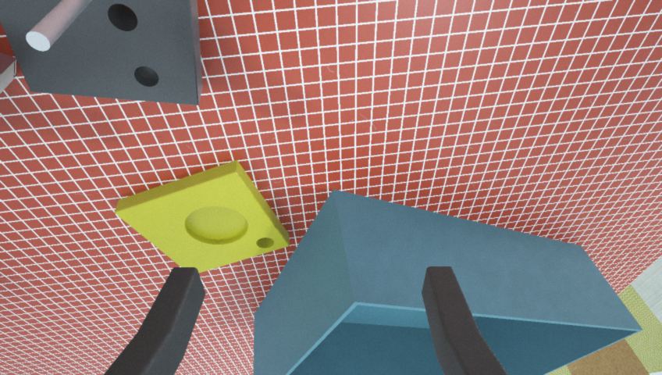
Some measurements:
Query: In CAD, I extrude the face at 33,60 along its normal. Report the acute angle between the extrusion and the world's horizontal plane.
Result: 90 deg
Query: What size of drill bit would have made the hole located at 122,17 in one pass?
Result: 1 cm
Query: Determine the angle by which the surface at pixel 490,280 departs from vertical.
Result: 0 deg
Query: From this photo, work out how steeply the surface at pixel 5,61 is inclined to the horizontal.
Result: 90 deg
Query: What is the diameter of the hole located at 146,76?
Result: 1 cm
